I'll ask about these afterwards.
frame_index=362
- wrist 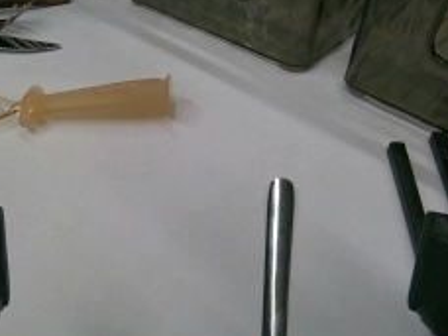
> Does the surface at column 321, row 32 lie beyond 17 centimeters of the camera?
Yes.
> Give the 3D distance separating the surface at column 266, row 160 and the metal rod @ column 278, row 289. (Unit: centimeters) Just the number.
6.4
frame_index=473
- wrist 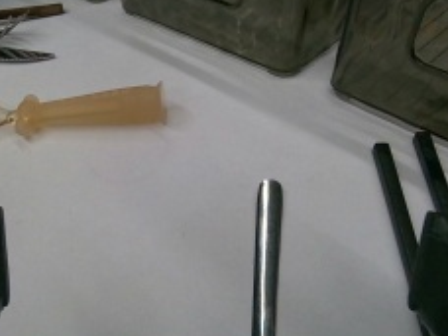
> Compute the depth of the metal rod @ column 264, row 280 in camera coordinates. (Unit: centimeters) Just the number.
15.7
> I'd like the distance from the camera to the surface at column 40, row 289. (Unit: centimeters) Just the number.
15.2
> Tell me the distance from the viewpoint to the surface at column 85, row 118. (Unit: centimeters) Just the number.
21.6
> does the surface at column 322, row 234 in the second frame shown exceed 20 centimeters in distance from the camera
No.
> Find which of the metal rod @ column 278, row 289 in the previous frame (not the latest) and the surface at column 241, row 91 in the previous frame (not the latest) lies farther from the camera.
surface at column 241, row 91 in the previous frame (not the latest)
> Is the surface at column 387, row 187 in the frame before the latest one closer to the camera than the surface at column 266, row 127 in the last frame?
Yes.
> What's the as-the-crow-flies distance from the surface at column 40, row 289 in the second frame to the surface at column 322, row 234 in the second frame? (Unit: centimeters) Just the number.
11.1
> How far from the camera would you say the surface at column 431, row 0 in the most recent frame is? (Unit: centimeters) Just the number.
17.8
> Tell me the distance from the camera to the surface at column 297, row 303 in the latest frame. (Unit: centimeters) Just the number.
15.0
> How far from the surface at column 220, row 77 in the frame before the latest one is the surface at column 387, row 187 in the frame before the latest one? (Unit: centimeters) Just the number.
10.5
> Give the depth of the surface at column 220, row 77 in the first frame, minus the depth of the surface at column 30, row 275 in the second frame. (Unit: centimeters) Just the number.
8.2
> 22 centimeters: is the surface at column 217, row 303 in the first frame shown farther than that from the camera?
No.
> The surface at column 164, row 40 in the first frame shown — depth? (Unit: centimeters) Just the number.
26.7
